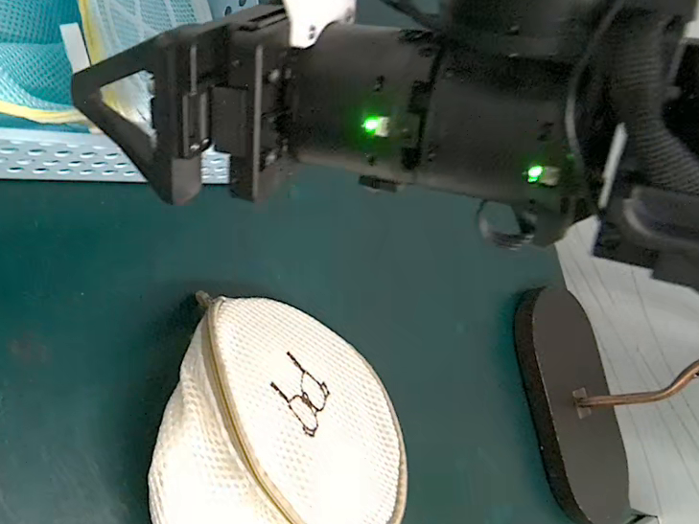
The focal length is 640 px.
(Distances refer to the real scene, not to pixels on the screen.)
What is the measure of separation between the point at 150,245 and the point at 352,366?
155 millimetres

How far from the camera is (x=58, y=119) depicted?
0.290 meters

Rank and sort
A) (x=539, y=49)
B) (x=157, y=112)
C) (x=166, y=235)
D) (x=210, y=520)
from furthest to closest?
(x=166, y=235) → (x=210, y=520) → (x=157, y=112) → (x=539, y=49)

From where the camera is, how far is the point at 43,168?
0.326 meters

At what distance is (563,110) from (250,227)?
289 mm

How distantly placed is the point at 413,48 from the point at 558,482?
53.2cm

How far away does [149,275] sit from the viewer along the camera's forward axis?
1.299ft

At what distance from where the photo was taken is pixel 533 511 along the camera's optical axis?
655mm

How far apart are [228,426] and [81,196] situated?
15.8 cm

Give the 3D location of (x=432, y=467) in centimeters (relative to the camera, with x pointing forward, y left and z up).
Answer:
(56.3, -5.9, -15.6)

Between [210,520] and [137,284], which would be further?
[137,284]

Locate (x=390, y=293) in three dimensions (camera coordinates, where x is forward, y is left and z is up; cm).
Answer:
(57.0, -2.7, -2.4)

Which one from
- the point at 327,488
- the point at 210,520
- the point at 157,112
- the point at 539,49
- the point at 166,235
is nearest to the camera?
the point at 539,49

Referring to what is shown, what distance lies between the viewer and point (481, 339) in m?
0.654

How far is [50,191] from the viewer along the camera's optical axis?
14.00 inches

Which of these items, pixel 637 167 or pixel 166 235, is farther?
pixel 166 235

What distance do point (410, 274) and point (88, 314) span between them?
312mm

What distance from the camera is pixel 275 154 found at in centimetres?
25.2

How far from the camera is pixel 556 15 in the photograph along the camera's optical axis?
199 millimetres

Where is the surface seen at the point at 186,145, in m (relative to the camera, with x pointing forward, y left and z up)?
(0.231, 0.060, 0.041)

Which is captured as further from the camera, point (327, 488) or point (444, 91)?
point (327, 488)

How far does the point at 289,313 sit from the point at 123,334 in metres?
0.110

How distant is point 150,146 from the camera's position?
236mm
